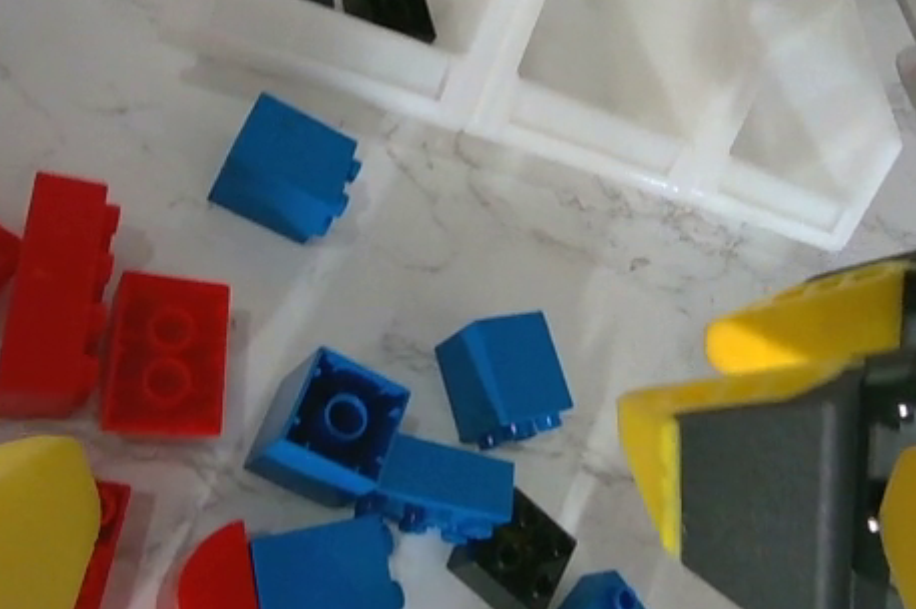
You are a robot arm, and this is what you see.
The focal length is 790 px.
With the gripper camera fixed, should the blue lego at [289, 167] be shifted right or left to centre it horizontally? right
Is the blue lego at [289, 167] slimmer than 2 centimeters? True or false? false
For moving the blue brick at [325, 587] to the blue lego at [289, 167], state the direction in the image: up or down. up
